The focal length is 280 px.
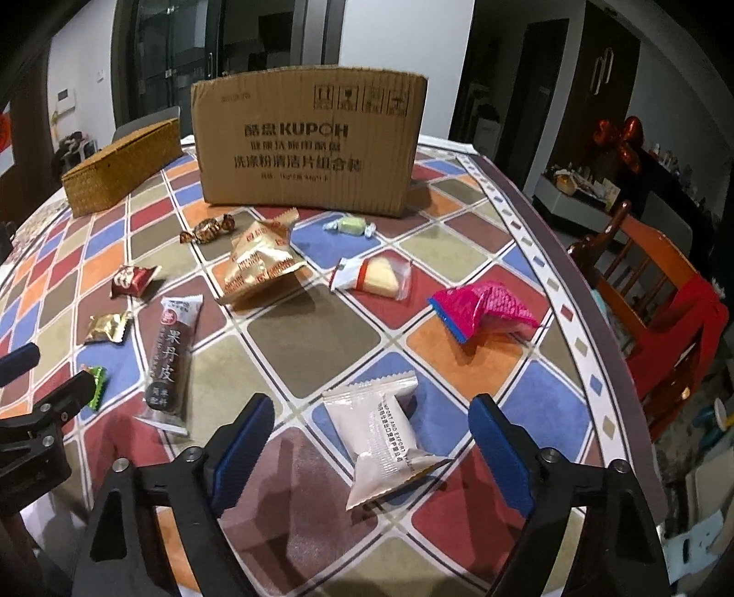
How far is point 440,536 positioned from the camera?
10.2 cm

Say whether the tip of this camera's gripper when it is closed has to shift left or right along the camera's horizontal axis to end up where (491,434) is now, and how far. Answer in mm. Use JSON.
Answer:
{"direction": "right", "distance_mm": 40}

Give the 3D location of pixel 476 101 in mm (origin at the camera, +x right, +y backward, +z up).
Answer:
(1326, -2621, 2698)

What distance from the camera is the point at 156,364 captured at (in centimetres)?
12.5

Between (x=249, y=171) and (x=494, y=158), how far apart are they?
356.0cm

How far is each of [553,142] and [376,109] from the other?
246.1 centimetres

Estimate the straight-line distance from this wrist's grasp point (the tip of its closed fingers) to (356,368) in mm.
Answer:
34

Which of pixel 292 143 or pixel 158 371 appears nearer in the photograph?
pixel 158 371

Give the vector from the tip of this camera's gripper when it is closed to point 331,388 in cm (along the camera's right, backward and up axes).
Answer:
(-2.3, -2.2, -0.3)

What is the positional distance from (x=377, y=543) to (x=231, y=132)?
329 mm

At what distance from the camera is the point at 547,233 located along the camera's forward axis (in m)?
0.311

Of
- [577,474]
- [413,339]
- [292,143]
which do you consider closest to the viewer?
[577,474]

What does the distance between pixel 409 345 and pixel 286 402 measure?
82 mm

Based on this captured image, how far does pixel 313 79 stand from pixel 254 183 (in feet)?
0.402

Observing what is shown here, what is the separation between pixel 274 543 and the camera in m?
0.092

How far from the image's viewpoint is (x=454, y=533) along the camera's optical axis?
0.336 feet

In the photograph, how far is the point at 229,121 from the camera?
0.196 metres

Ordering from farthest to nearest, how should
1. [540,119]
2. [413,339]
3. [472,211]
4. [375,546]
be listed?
[540,119], [472,211], [413,339], [375,546]

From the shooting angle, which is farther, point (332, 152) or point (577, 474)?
point (332, 152)

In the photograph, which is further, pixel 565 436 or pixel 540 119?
pixel 540 119

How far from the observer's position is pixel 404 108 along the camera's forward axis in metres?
0.187

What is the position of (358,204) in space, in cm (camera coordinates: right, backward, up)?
(-1.3, -26.6, 11.1)

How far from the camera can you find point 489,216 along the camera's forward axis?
1.031 feet

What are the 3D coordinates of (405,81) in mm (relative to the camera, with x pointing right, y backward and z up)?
(28, -169, 188)

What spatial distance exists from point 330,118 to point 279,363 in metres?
0.203

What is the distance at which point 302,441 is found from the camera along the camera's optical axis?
0.130 meters

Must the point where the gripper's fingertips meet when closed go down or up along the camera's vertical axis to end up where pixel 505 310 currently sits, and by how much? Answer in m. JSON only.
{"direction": "up", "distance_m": 0.040}
